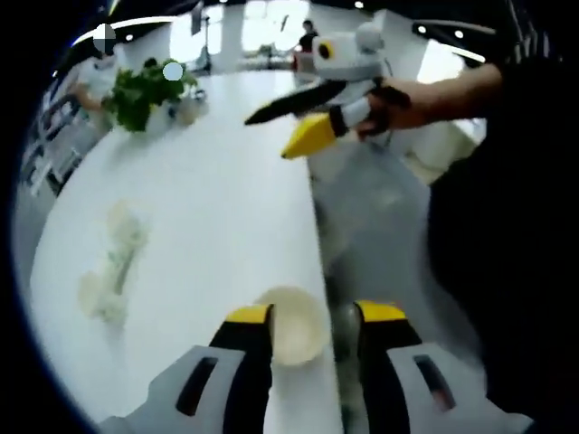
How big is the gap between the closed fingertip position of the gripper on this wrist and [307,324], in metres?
0.05

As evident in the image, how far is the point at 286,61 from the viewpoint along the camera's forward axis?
2118 millimetres

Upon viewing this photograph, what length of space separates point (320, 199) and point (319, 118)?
23.6 centimetres

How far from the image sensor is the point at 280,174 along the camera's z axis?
415mm

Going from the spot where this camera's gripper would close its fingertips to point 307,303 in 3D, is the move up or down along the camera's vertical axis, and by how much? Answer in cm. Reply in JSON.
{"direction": "down", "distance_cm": 2.2}

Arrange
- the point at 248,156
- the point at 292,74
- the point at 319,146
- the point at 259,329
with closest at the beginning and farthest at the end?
the point at 259,329 → the point at 319,146 → the point at 248,156 → the point at 292,74

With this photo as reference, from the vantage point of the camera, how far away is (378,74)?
0.17 meters

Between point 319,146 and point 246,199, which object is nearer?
point 319,146

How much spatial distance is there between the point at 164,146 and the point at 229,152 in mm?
269

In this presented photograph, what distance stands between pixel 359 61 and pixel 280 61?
3.00 metres

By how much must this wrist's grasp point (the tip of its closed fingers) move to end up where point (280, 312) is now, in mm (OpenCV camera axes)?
(-22, 29, 31)

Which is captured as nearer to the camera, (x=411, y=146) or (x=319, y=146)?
(x=319, y=146)

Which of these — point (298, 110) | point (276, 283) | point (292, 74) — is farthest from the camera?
point (292, 74)

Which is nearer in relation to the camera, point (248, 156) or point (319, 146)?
point (319, 146)

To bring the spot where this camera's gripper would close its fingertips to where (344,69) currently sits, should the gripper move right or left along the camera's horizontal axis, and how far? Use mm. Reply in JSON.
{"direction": "right", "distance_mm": 42}

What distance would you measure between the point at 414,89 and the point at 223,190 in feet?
1.27

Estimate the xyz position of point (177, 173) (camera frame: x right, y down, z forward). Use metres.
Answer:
(-0.328, -0.123, 0.389)

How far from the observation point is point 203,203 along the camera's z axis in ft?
1.12

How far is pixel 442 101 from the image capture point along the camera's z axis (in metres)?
0.18

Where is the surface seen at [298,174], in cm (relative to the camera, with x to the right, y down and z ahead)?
(-2.5, -10.6, 42.2)

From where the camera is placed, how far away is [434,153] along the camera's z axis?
1711mm

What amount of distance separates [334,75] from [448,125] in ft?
6.51

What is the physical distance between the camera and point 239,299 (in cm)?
24.6

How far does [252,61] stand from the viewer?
7.116 feet

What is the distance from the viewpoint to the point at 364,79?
0.549ft

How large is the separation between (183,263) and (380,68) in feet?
1.31

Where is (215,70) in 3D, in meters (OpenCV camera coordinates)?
(-2.167, -3.535, 3.016)
